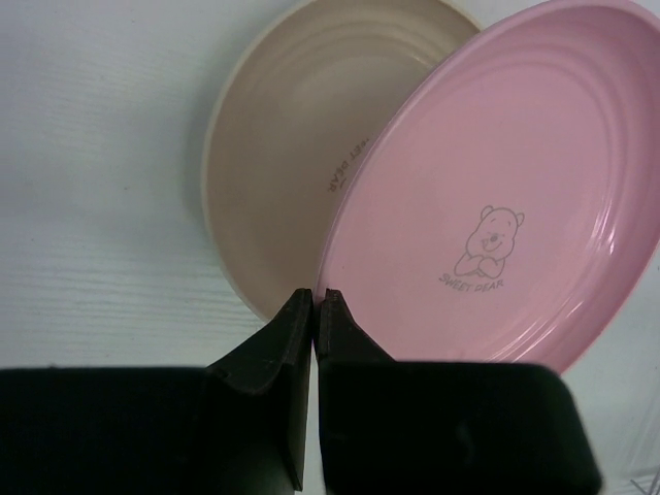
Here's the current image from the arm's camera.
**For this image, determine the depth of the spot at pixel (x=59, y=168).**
17.9 cm

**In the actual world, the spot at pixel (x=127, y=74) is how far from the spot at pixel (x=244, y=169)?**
6.6 cm

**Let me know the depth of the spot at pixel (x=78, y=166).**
18.1 cm

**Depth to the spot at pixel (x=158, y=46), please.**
18.0 cm

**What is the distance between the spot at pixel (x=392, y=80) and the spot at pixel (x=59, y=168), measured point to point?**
17.0 cm

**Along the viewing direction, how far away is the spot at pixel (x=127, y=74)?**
17.9 cm

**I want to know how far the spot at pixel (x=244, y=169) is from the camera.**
20.1 cm

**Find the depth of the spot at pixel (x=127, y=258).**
20.0 cm

